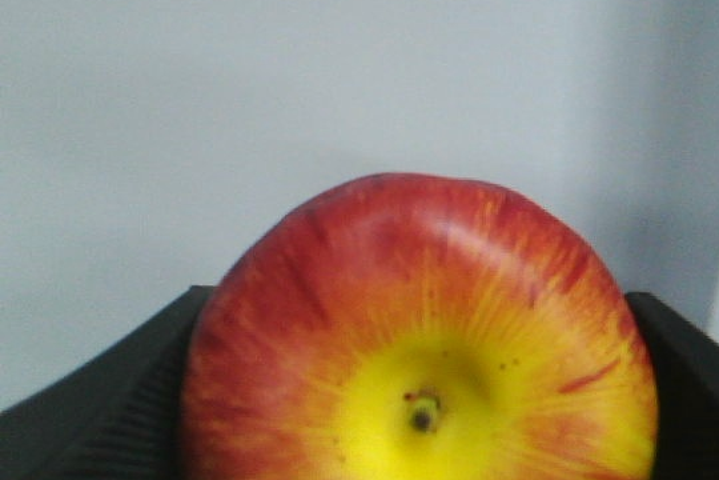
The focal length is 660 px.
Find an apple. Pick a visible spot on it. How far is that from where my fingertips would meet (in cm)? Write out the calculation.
Where the fingertips would meet: pixel (427, 334), depth: about 12.0 cm
Apple: pixel (421, 347), depth: about 8.7 cm
Forward = object depth - fingertip depth = 8.7 - 12.0 = -3.3 cm
Right of the fingertips: about -0.1 cm
Down from the fingertips: about -0.7 cm
Straight-line distance = sqrt(forward^2 + right^2 + down^2) = sqrt((-3.3)^2 + (-0.1)^2 + (-0.7)^2) = 3.4 cm
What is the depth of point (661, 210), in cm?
17.9
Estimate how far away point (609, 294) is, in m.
0.095
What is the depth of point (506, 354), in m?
0.086
